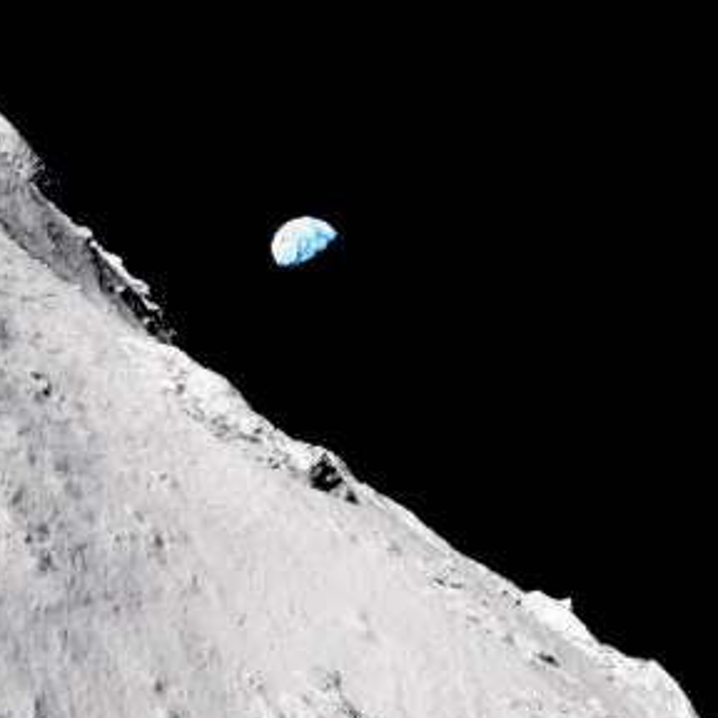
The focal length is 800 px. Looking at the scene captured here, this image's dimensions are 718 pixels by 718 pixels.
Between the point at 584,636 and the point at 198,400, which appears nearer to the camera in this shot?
the point at 198,400

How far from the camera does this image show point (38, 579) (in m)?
16.9

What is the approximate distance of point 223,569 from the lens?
25.0m

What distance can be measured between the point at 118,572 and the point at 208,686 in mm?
3793

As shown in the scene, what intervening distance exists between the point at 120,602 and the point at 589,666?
29.8 meters

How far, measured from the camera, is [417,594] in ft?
112

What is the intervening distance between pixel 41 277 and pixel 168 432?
20.0m

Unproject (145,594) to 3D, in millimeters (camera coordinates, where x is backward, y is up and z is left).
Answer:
(-20076, -6036, 5508)

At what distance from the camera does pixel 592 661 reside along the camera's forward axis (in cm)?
4324

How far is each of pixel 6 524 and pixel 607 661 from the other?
126 ft

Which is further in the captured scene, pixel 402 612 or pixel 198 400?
pixel 198 400

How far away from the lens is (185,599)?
2143cm

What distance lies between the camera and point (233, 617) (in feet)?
74.2

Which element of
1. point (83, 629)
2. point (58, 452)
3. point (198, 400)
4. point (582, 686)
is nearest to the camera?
point (83, 629)

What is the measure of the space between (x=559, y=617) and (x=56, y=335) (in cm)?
3294

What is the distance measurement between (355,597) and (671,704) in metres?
25.3

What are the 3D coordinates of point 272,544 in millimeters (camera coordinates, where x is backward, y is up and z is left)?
(-29650, -6959, 3318)

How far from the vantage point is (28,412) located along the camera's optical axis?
24579 mm

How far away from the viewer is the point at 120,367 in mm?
39938

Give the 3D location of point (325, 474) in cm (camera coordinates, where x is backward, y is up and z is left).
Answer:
(-4133, -605, 190)

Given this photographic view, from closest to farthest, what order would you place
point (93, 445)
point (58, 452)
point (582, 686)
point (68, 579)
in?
1. point (68, 579)
2. point (58, 452)
3. point (93, 445)
4. point (582, 686)

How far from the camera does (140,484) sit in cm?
2641

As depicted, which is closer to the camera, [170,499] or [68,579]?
[68,579]
